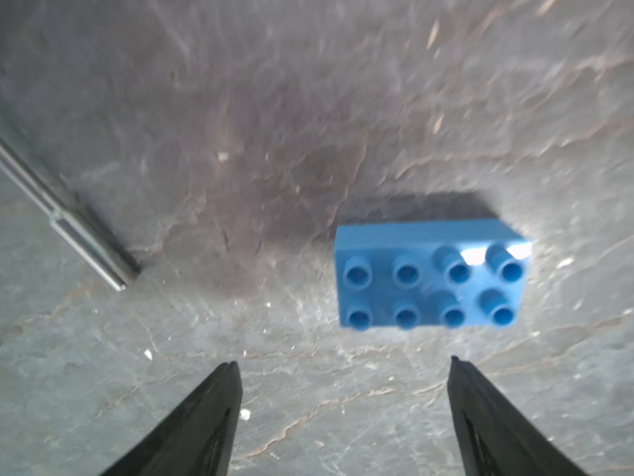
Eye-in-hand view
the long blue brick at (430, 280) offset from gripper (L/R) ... 3cm right
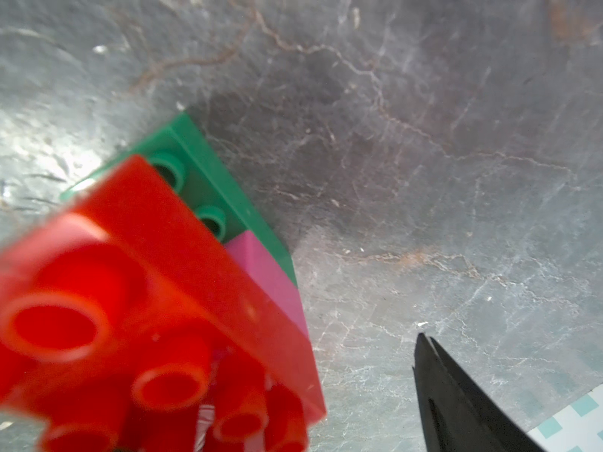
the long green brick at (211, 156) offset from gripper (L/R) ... 4cm left
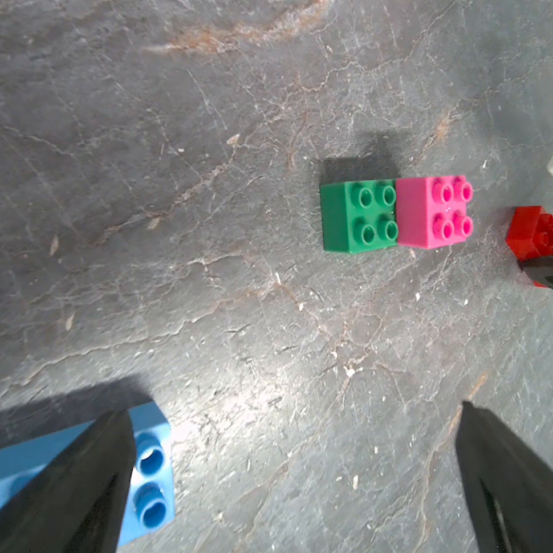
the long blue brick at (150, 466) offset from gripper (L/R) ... 4cm left
